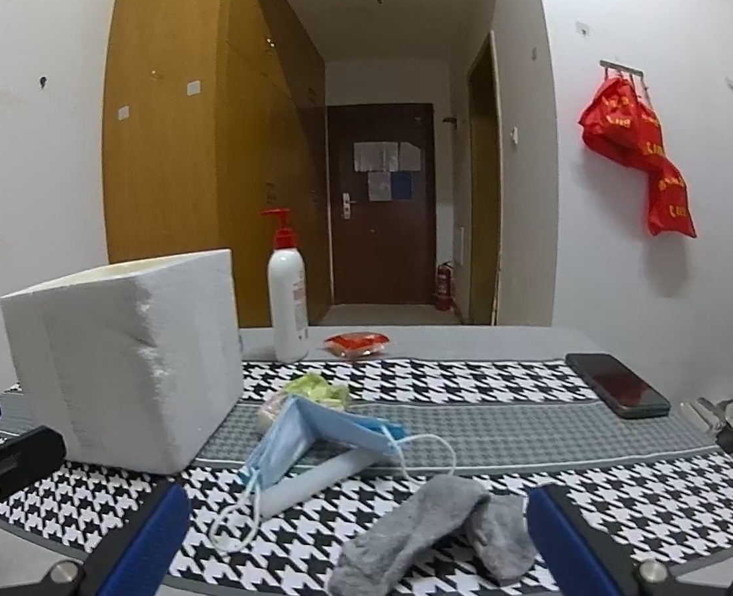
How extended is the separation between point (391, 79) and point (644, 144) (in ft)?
10.173

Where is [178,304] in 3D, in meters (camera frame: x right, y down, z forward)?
(-0.145, 0.001, 0.291)

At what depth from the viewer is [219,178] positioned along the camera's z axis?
1.497 m

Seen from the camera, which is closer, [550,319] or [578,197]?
[578,197]

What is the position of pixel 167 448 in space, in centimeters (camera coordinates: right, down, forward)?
(-15.2, 10.9, 26.5)

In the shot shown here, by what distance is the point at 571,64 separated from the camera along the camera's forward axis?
1170mm

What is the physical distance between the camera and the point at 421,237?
12.906ft

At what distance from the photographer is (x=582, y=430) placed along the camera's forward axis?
12.81 inches

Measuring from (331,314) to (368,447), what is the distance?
3454 millimetres

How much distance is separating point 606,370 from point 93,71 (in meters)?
2.061

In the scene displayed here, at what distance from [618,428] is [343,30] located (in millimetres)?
3572

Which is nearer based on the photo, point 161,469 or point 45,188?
point 161,469

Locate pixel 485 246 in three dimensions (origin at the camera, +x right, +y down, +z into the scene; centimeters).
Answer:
(84.4, -38.9, 281.4)

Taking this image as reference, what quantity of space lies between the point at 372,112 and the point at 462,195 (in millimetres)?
1311

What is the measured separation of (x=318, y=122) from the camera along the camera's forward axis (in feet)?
11.146

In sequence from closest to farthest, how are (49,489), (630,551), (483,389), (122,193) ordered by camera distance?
(630,551)
(49,489)
(483,389)
(122,193)

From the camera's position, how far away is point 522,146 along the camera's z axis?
5.433 feet

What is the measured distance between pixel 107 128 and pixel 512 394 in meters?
1.882

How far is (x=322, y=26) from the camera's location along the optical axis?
9.196ft

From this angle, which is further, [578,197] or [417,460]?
[578,197]

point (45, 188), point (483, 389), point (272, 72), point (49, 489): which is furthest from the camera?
point (272, 72)

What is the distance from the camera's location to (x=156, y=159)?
1458 mm

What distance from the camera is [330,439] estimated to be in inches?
12.60
